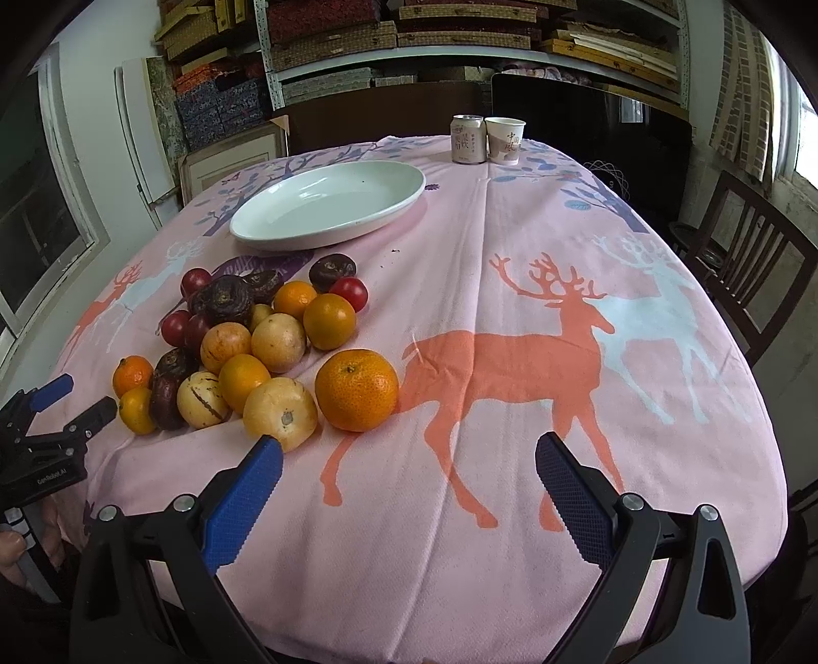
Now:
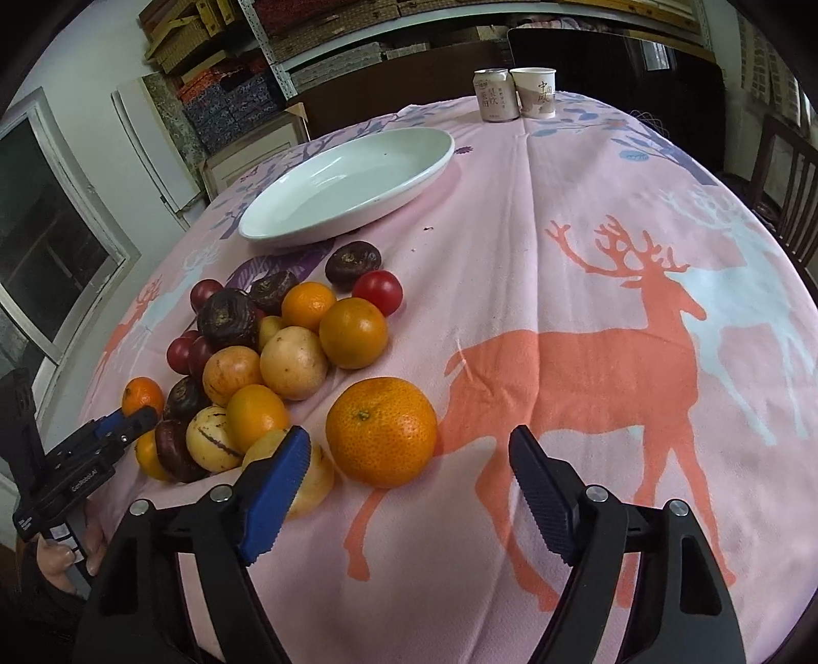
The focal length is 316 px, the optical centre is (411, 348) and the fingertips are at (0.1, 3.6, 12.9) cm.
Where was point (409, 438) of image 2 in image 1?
[380, 388]
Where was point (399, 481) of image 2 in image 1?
[370, 424]
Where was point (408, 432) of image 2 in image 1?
[380, 384]
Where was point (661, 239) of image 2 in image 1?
[585, 274]
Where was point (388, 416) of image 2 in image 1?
[369, 371]
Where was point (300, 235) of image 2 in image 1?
[288, 242]
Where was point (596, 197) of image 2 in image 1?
[536, 238]
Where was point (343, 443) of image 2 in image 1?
[332, 388]
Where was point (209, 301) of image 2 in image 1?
[212, 283]
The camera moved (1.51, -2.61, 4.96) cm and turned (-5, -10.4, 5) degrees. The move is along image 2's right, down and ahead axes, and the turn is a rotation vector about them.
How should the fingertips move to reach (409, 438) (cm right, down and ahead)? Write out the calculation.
Same point in image 1: (380, 388)
Lens distortion: small
Without the rotation = (380, 388) rotated by (5, 10.4, -5) degrees = (440, 360)
Disparity in y = 360 - 438 = -78 px
Pixels from centre = 360 - 348 = 12 px
Depth = (focal length * move down - pixels from centre * move ahead) / disparity = (316 * (-2.61) - 12 * 4.96) / (-78) = (-824.76 - 59.52) / (-78) = -884.28 / (-78) = 11.3 cm
Right of the camera = (x - centre x) * depth / focal length = (409 - 411) * 11.3 / 316 = -0.1 cm
Down from the camera = (y - centre y) * depth / focal length = (438 - 348) * 11.3 / 316 = 3.2 cm
Offset = (right, down, depth) - fingertips = (-0.1, 3.2, 11.3) - (0.1, 3.6, 12.9) = (-0.2, -0.4, -1.6) cm
If I closed now, would that point be between the fingertips? yes
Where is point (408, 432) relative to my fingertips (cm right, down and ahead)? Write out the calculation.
Same point in image 1: (380, 384)
Lens distortion: small
Without the rotation = (380, 384) rotated by (5, 10.4, -5) degrees = (440, 356)
Disparity in y = 356 - 432 = -76 px
Pixels from centre = 356 - 348 = 8 px
Depth = (focal length * move down - pixels from centre * move ahead) / disparity = (316 * (-2.61) - 8 * 4.96) / (-76) = (-824.76 - 39.68) / (-76) = -864.44 / (-76) = 11.4 cm
Right of the camera = (x - centre x) * depth / focal length = (408 - 411) * 11.4 / 316 = -0.1 cm
Down from the camera = (y - centre y) * depth / focal length = (432 - 348) * 11.4 / 316 = 3.0 cm
Offset = (right, down, depth) - fingertips = (-0.1, 3.0, 11.4) - (0.1, 3.6, 12.9) = (-0.2, -0.6, -1.5) cm
If I closed now, would that point be between the fingertips? yes
